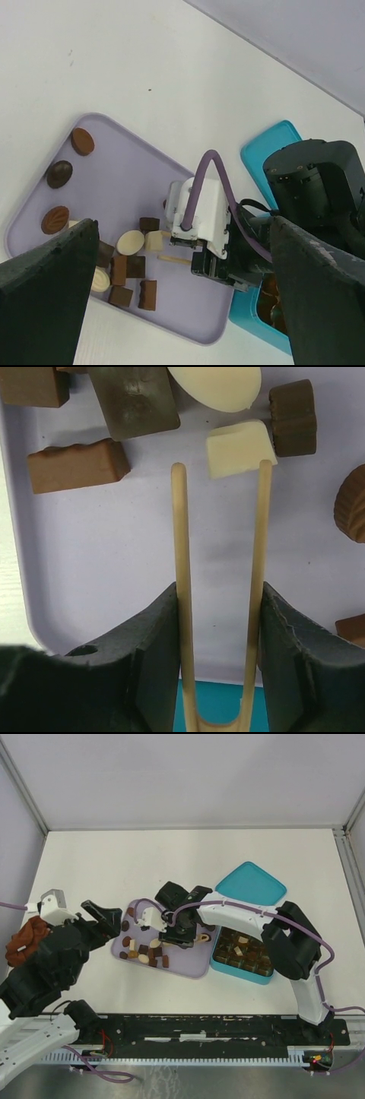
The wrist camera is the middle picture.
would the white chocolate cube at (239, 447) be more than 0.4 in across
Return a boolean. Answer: True
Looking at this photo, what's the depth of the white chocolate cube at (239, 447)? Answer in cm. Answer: Around 12 cm.
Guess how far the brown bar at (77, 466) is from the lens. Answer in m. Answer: Looks like 0.13 m.
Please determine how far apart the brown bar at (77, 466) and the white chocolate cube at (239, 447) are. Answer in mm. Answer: roughly 63 mm
